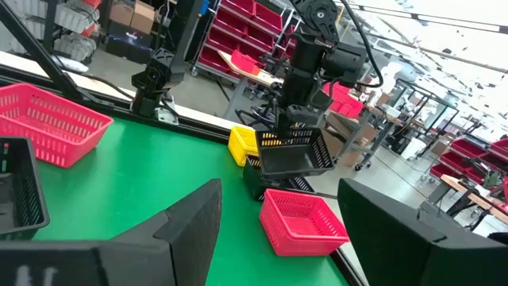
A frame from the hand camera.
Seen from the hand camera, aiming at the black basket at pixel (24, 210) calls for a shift down.
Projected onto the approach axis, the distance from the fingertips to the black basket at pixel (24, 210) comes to 0.138 m.
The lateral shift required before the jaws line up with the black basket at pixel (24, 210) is 0.263 m to the left.
